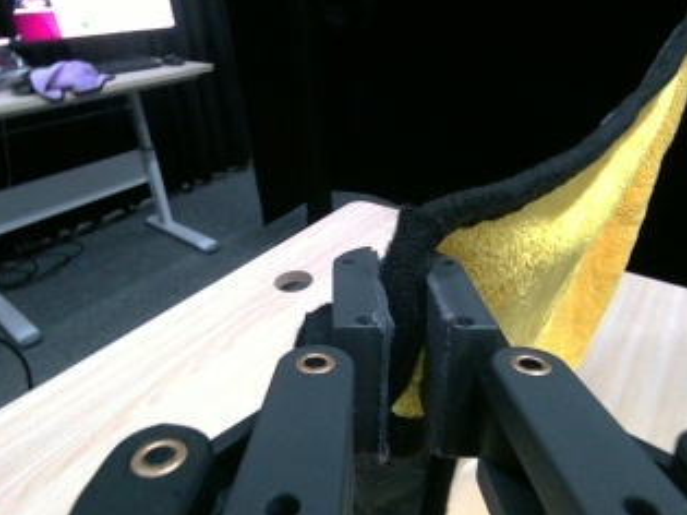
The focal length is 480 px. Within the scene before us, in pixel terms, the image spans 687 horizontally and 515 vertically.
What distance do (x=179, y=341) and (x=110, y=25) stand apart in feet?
6.442

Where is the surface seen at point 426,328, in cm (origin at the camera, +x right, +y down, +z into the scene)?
(1.6, 1.3, 8.9)

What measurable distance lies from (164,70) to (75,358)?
120.5 cm

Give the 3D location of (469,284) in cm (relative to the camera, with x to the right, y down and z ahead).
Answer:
(2.4, 0.5, 8.9)

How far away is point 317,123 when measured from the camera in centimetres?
164.6

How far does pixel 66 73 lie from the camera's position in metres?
1.630

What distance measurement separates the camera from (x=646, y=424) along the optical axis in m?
0.398

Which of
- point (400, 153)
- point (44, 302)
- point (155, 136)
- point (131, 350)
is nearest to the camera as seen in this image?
point (131, 350)

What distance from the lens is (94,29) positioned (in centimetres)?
194.1

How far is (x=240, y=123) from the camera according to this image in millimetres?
2888

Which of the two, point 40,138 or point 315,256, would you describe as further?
point 40,138

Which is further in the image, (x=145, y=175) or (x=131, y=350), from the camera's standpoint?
(x=145, y=175)

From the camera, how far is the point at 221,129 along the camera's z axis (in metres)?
2.793

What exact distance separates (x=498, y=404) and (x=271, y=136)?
5.620ft

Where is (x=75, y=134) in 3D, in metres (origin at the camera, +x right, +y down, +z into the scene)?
(-1.215, -0.559, 2.151)

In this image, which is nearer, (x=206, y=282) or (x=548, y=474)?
(x=548, y=474)

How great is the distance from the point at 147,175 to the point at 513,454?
231.1cm

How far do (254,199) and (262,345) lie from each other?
2099 mm

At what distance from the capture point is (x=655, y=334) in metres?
0.489

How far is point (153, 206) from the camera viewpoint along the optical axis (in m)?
2.541

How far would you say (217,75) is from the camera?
8.733 ft

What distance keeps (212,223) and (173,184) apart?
0.518 meters

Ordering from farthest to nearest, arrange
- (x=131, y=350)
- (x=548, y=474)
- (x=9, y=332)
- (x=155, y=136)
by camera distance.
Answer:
(x=155, y=136) → (x=9, y=332) → (x=131, y=350) → (x=548, y=474)
